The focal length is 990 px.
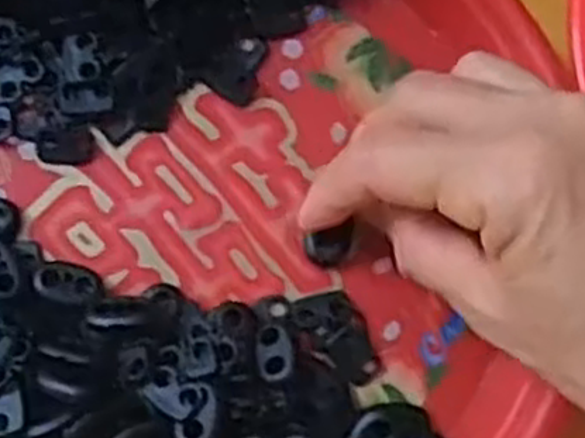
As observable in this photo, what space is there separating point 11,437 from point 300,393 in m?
0.09

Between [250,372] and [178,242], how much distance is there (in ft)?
0.16

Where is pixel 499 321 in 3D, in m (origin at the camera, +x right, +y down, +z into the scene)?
(0.053, 0.027, 0.261)

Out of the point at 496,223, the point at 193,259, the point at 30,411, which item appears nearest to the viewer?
the point at 496,223

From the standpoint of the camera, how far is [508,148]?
24.4 centimetres

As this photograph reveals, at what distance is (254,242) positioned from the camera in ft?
1.05

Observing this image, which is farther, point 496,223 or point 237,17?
point 237,17

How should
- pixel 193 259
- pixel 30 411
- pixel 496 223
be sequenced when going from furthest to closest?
pixel 193 259 > pixel 30 411 > pixel 496 223

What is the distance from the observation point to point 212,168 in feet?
1.06

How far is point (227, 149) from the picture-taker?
32.5cm

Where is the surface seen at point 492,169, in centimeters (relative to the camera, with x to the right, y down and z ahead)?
(4.8, -1.2, 24.6)

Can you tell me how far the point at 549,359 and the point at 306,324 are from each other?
8.3 centimetres

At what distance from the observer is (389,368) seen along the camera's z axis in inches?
12.45

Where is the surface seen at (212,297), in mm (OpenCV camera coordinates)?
(-26, 25, 315)

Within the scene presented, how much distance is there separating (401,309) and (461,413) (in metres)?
0.04

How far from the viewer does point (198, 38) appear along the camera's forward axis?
0.33 metres

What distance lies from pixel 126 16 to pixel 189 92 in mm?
32

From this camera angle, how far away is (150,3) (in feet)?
1.04

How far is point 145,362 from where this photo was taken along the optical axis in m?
0.29

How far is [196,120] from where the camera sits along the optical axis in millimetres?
325

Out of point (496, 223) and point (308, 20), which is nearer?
point (496, 223)

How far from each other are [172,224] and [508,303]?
113 mm
